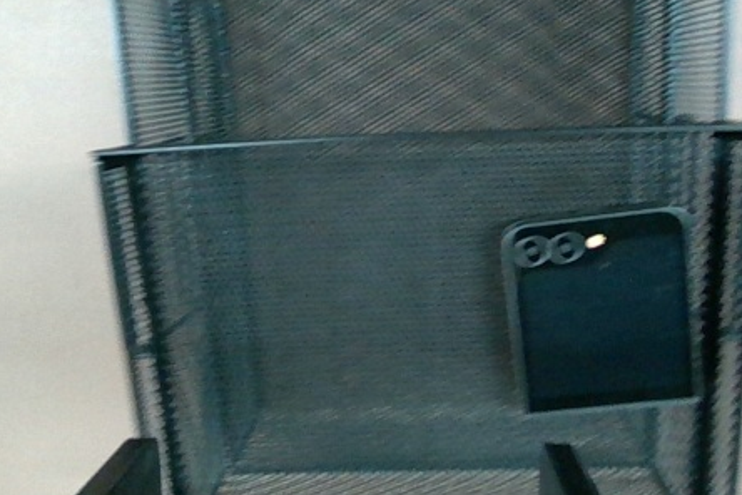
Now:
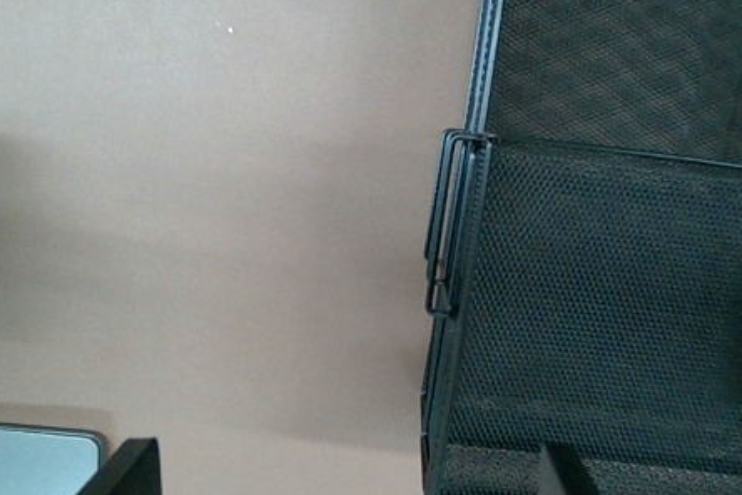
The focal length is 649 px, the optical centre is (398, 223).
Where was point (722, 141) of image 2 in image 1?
[525, 85]
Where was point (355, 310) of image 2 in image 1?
hidden
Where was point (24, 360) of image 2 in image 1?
out of view
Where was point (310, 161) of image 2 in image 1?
[77, 188]
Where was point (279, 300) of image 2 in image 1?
[84, 339]
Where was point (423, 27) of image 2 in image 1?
hidden
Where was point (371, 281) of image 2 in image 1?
hidden
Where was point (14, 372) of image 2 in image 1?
out of view
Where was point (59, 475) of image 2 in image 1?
out of view
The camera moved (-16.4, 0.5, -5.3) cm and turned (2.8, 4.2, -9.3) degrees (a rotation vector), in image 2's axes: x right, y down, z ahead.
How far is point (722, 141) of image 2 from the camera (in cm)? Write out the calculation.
Match in image 1: (525, 85)
Lens distortion: small
Corrected for the turn = (525, 85) rotated by (-2.8, -4.2, 9.3) degrees = (493, 137)
Disparity in x = 493 - 722 = -229 px
Pixels from centre = 493 - 398 = 95 px
Depth = (focal length × move right - pixels from centre × move ahead) / disparity = (649 × (-16.4) - 95 × (-5.3)) / (-229) = (-10643.6 - (-503.5)) / (-229) = -10140.1 / (-229) = 44.3 cm
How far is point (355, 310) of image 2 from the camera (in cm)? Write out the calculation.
Match in image 1: hidden, so can't triangulate
Estimated depth ≈ 45.7 cm
